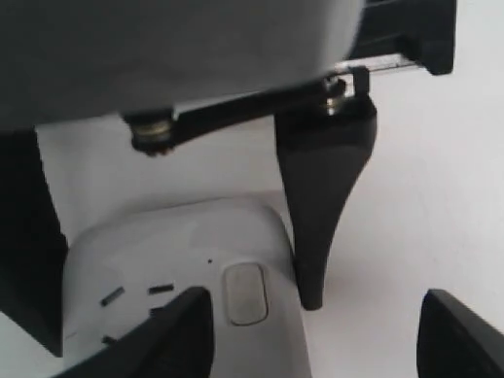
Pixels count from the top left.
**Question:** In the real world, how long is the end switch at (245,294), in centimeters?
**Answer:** 1.9 centimeters

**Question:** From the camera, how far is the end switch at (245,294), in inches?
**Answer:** 5.9 inches

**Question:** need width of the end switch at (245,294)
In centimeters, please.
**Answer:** 1.3 centimeters

